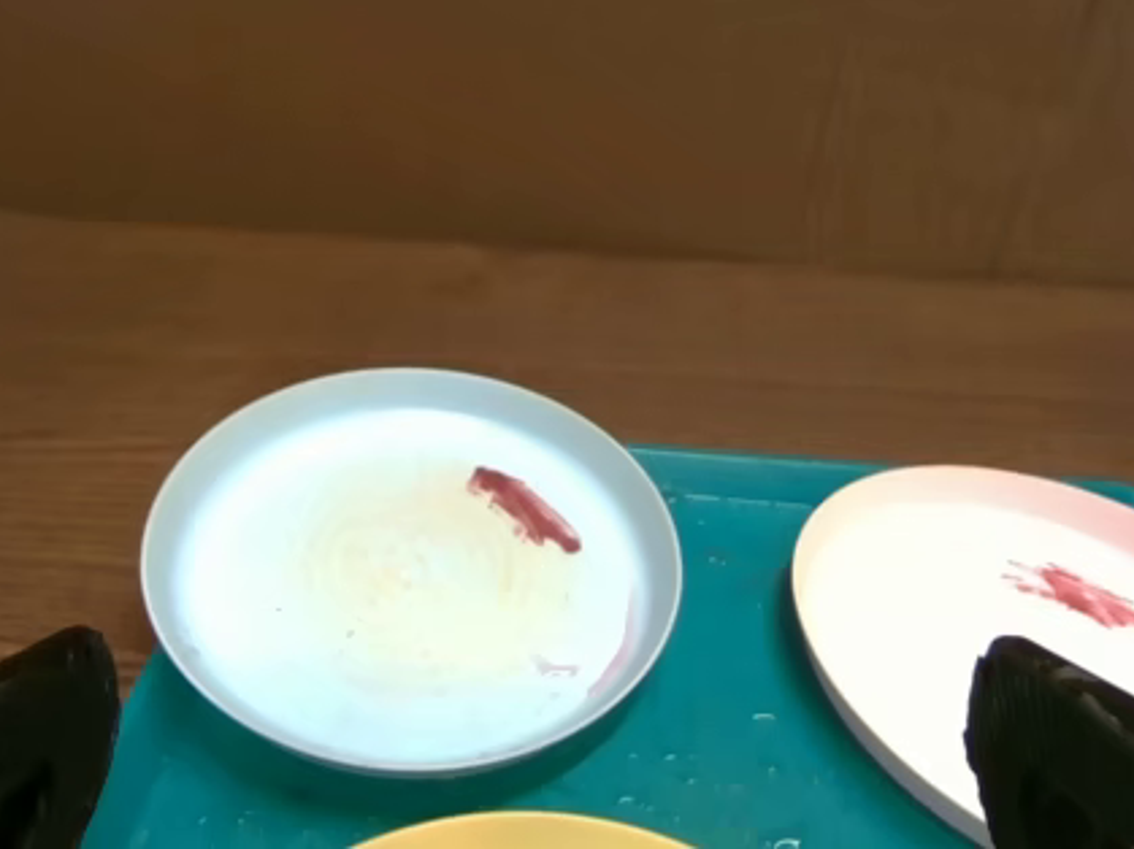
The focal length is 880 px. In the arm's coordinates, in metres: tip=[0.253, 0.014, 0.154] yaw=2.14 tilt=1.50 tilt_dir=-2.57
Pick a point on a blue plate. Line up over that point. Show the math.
Blue plate: at (412, 563)
Going straight down, the gripper lands: below the image
Offset right in the image: about -0.038 m
Offset up in the image: about 0.175 m
Image right, in the arm's axes = (cos(yaw), sin(yaw)) = (cos(2.14), sin(2.14)) = (-0.539, 0.842)
Image up, in the arm's axes = (-sin(yaw), cos(yaw)) = (-0.842, -0.539)
Move = offset right * image right + offset up * image up = -0.038 * (-0.539, 0.842) + 0.175 * (-0.842, -0.539) = (-0.127, -0.126) m
Goal = tip + move = (0.253, 0.014) + (-0.127, -0.126) = (0.126, -0.112) m
Distance to move = sqrt((-0.127)^2 + (-0.126)^2) = 0.179 m
Lined up to begin with (within 0.02 m)? 0.179 >= 0.02, so no
